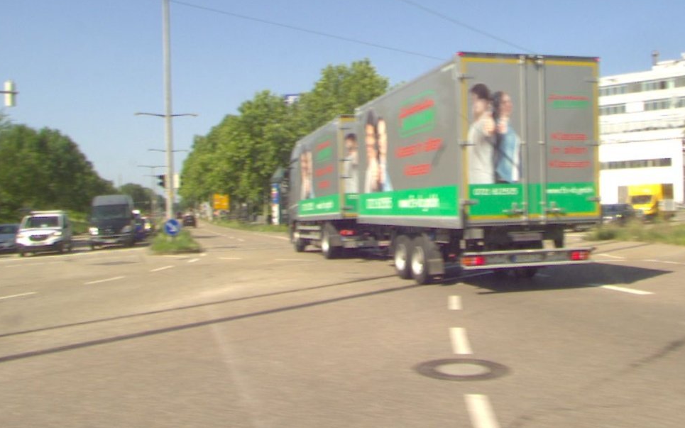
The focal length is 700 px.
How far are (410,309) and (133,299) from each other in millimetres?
5023

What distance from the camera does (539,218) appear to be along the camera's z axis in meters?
10.8

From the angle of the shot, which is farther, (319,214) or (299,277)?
(319,214)

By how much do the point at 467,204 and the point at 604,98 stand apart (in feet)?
8.95

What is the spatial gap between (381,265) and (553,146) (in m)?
7.33

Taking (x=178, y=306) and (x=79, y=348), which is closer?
(x=79, y=348)

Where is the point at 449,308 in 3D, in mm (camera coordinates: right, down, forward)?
(1537, 1302, 9932)

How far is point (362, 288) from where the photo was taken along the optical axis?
41.4 feet

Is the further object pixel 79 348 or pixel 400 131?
pixel 400 131

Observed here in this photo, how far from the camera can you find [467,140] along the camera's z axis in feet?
34.6

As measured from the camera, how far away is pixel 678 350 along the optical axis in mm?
6800

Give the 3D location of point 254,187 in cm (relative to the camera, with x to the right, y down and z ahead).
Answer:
(-980, -293, 7857)

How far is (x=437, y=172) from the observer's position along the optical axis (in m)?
11.8

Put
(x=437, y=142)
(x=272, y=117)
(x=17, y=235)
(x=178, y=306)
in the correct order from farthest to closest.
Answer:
(x=272, y=117) > (x=17, y=235) > (x=437, y=142) > (x=178, y=306)

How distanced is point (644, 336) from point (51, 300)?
950 centimetres

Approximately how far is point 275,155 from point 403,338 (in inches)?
2228

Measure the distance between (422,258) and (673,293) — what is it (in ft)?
14.2

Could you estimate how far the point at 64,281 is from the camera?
51.6 ft

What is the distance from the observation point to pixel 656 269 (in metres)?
14.7

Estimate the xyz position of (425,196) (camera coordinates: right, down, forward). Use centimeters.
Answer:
(147, -29, 1229)

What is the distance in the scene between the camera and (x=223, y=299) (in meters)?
11.5

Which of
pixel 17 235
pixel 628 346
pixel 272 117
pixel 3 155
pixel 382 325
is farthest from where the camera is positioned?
pixel 272 117

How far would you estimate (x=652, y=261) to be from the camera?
16.9 metres
